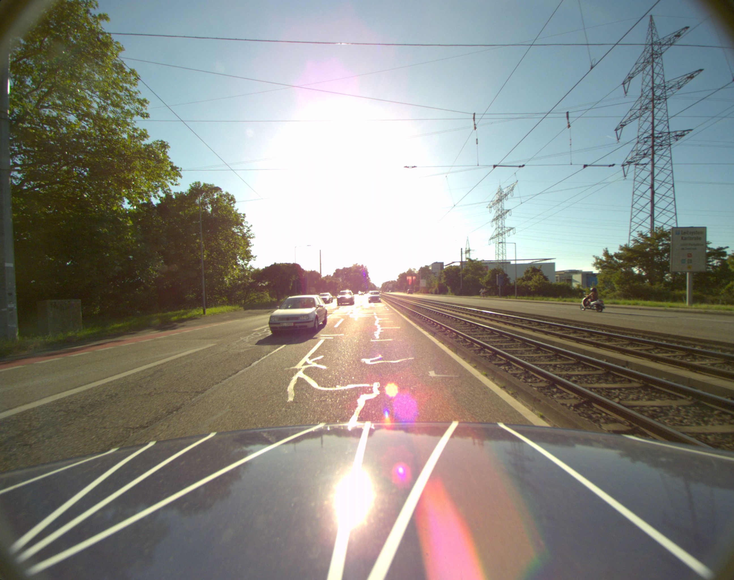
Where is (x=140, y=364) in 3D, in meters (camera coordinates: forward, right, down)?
(6.48, -5.73, 1.81)

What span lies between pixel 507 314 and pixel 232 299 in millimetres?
30722

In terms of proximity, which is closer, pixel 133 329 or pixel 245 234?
pixel 133 329

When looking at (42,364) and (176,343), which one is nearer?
(42,364)

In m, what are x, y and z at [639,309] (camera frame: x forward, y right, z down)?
(17.84, 18.75, 1.13)

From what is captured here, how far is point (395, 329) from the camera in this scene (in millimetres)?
10450

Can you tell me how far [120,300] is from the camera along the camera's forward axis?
19.7m

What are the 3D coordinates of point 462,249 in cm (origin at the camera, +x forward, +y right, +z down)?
(6252, 2267, -1037)

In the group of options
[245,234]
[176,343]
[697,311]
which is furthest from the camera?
[245,234]

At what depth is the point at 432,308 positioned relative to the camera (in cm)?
2161

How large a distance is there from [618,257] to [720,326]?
28.3m

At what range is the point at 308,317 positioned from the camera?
31.0 ft

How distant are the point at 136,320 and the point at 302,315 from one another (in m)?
11.8

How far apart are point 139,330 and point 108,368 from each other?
7.96 meters

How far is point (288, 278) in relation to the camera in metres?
35.4

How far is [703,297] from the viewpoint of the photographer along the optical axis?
22.8 m

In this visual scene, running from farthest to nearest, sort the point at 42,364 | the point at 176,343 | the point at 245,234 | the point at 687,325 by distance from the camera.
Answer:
the point at 245,234, the point at 687,325, the point at 176,343, the point at 42,364

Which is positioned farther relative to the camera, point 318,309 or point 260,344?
point 318,309

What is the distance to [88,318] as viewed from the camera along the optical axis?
48.6ft

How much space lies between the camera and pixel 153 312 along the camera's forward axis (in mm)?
18625

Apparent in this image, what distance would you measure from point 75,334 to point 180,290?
44.6ft

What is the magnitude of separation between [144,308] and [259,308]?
8.94 metres

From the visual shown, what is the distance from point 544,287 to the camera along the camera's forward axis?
3747cm
